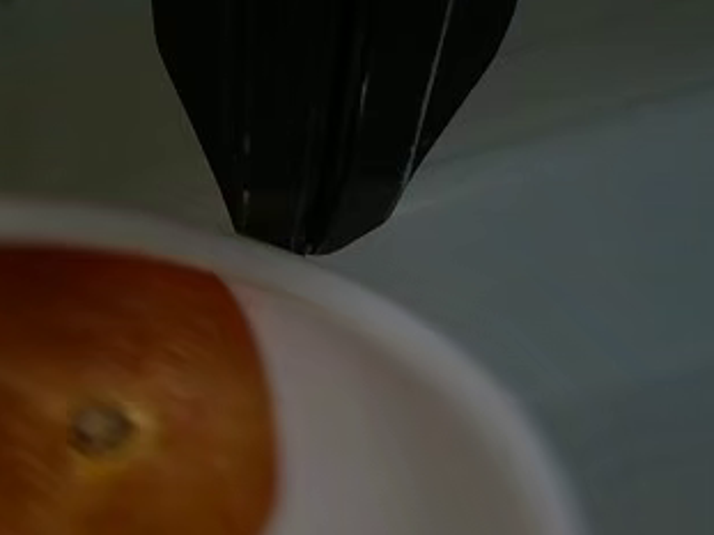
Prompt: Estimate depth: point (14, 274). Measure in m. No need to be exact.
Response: 0.11 m

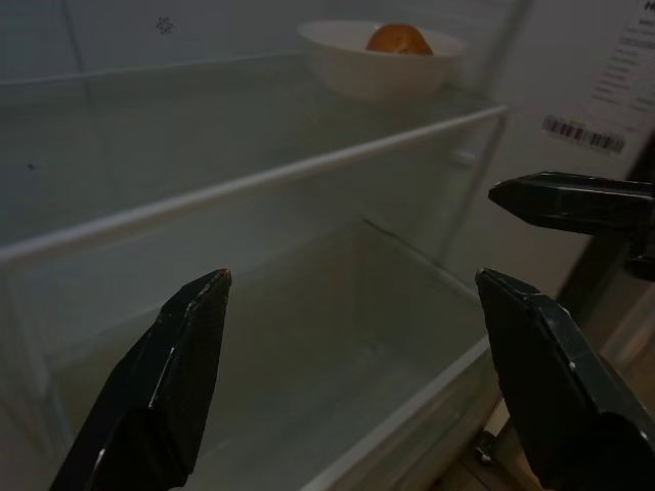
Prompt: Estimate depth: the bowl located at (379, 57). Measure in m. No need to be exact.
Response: 0.34 m

